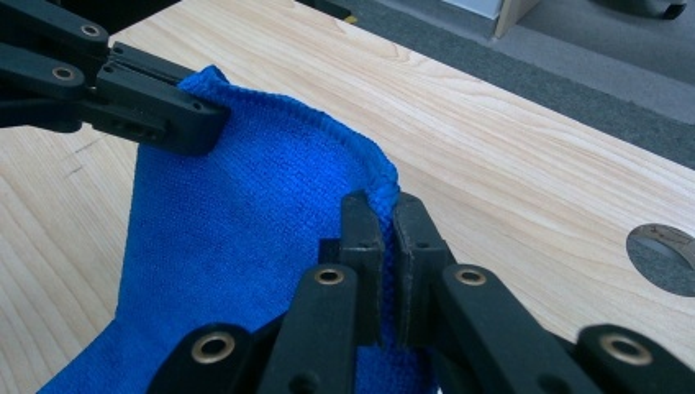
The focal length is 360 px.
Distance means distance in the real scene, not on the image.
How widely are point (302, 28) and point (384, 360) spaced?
38.8 centimetres

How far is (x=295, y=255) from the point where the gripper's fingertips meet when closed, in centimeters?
2.7

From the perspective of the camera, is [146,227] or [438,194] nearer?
[146,227]

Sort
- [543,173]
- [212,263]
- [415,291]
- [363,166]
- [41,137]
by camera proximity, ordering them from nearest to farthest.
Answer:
1. [415,291]
2. [363,166]
3. [212,263]
4. [543,173]
5. [41,137]

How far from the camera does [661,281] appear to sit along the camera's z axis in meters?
0.216

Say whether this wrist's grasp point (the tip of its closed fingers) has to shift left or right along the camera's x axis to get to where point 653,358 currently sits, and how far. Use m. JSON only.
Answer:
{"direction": "right", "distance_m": 0.034}

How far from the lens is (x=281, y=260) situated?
0.382ft

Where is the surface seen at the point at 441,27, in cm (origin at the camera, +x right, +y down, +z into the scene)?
(37.9, -67.5, 140.0)

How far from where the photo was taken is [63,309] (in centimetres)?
22.6

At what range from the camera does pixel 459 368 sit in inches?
2.48

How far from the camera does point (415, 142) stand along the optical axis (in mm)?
289

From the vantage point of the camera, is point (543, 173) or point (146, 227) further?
point (543, 173)

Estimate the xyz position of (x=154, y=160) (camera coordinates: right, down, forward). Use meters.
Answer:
(-0.081, -0.016, 0.149)

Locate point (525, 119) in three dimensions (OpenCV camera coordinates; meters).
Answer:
(0.151, -0.066, 0.297)

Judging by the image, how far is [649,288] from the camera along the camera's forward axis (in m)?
0.213

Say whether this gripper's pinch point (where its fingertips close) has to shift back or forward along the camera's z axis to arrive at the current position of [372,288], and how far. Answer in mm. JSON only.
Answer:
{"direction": "back", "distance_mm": 35}

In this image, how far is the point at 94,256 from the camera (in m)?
0.246

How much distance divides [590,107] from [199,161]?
1292mm

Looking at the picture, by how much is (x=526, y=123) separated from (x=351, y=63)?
172mm

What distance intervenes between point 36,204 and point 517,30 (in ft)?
5.075

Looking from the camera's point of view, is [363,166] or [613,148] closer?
[363,166]

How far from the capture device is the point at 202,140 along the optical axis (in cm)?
13.2

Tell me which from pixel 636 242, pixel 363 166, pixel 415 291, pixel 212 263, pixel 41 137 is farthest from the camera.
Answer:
pixel 41 137

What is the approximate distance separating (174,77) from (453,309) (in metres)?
0.123

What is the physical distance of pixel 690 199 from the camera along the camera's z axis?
24.6cm

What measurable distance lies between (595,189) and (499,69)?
1.127 metres

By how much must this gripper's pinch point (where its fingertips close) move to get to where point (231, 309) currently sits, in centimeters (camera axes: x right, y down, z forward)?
(-5.0, 3.2, 1.4)
